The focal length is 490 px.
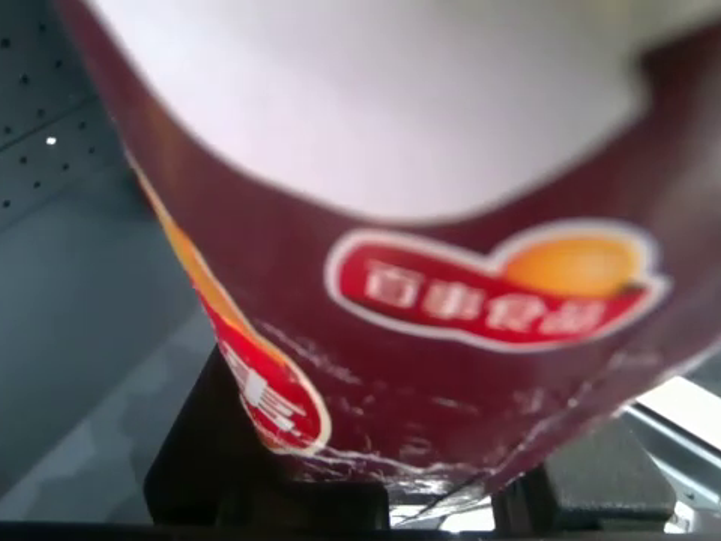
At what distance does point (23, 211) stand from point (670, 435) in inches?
19.00

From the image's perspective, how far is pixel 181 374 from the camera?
288 mm

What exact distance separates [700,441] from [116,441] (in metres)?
0.385

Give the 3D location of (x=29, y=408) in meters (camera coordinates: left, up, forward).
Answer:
(0.183, -0.076, 0.264)

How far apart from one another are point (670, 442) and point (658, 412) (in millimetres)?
21

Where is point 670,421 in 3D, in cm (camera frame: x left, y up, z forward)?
(-22.3, -10.9, 36.0)

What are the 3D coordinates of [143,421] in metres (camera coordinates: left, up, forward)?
(0.120, -0.084, 0.269)

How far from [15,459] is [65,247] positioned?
0.141m

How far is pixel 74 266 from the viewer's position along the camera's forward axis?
0.320m

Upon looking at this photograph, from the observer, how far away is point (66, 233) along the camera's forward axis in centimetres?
33.4

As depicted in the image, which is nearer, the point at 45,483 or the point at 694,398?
the point at 45,483

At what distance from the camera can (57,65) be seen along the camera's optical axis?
1.009 feet

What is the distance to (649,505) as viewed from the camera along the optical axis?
0.062 m

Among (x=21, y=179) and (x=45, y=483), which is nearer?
(x=45, y=483)

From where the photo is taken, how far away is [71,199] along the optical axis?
0.352 meters

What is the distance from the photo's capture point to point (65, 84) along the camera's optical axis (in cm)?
31.8

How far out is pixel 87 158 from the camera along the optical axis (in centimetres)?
35.9

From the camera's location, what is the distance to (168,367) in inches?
11.41

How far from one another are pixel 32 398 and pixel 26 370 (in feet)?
0.063

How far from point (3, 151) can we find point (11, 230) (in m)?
0.057
